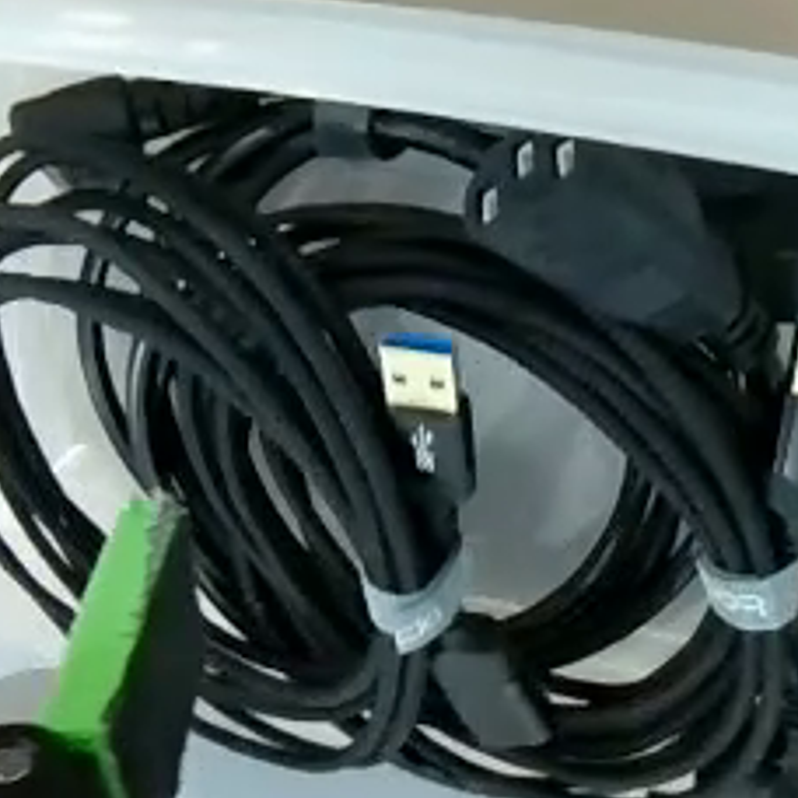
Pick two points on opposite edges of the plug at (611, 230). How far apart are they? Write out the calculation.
Actual size ≈ 4.3 cm
Opposite edges: (471, 187), (736, 268)
Apparent size = √((736 − 471)² + (268 − 187)²) = 277 px
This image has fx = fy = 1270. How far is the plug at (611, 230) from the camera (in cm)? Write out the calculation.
Depth = focal length × actual size / apparent size = 1270 × 4.3 / 277 = 19.7 cm
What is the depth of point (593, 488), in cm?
28.7
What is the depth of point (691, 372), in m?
0.202
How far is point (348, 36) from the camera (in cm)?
16.6
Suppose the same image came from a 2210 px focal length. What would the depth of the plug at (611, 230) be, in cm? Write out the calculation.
Depth = focal length × actual size / apparent size = 2210 × 4.3 / 277 = 34.3 cm
